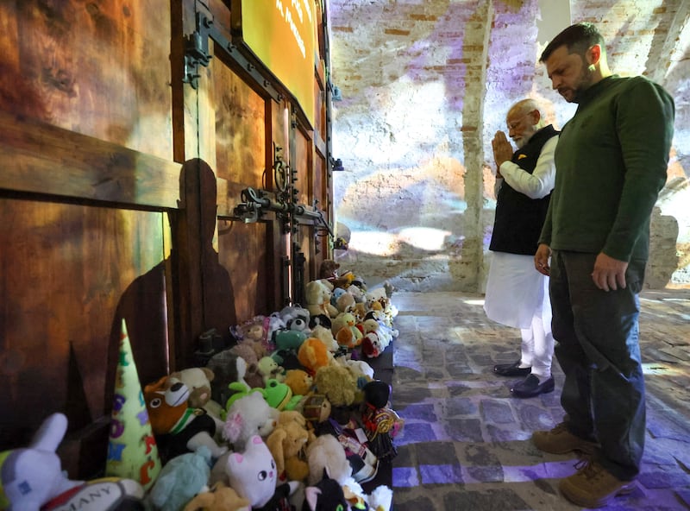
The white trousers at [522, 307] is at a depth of 230.2 cm.
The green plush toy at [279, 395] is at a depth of 164.0 cm.
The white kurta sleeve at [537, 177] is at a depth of 216.7 cm.
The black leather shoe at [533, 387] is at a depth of 232.0 cm.
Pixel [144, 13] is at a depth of 147.0 cm.
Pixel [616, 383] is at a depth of 151.0 cm.
